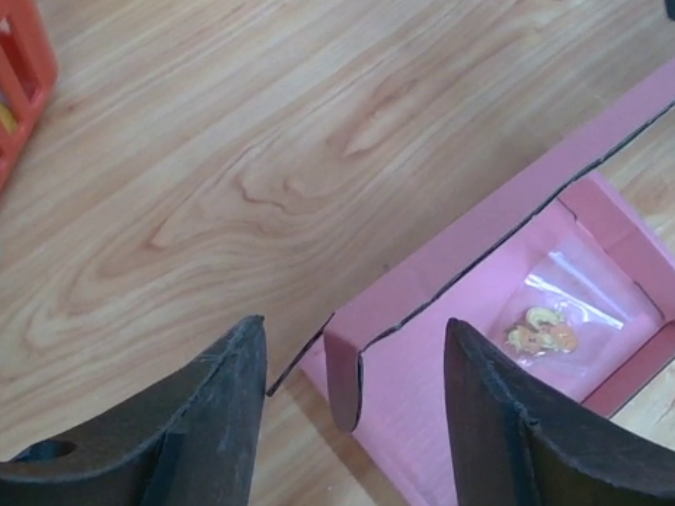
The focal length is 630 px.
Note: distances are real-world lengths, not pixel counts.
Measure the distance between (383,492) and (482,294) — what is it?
8.2 cm

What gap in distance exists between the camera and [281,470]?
0.22 m

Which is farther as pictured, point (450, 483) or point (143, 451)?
point (450, 483)

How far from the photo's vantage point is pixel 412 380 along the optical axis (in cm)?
23.1

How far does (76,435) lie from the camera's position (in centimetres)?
8.2

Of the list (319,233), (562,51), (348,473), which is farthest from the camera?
(562,51)

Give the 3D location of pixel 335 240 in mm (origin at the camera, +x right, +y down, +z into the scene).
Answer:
(-1, -5, 246)

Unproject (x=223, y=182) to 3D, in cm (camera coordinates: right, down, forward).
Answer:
(-4.5, -2.8, 25.0)

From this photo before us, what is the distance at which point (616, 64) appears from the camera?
10.86 inches

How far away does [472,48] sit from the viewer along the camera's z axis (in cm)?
27.4

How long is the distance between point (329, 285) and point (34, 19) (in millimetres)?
136

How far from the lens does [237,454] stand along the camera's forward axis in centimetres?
11.2

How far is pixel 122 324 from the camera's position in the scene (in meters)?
0.23

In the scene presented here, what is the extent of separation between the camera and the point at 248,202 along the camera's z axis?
0.815 feet

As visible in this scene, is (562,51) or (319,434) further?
(562,51)

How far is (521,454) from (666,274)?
7.23 inches

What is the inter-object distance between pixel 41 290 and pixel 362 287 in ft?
0.39

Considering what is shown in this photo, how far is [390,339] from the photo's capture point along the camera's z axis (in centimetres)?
23.5

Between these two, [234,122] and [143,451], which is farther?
[234,122]

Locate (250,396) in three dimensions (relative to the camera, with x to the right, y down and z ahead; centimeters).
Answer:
(-1.7, 2.8, 12.5)

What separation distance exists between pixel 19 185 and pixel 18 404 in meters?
0.08

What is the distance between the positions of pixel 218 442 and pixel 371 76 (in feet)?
0.66

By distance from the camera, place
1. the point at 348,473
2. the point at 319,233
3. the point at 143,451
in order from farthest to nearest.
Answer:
the point at 319,233 > the point at 348,473 > the point at 143,451
